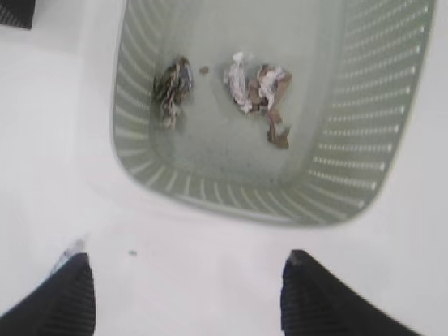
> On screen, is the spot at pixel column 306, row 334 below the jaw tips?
Yes.
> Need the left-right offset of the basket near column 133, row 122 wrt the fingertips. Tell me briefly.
3.0 centimetres left.
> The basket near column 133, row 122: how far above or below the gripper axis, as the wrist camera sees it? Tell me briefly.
Around 0.4 centimetres up, I think.
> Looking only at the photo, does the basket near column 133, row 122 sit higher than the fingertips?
Yes.
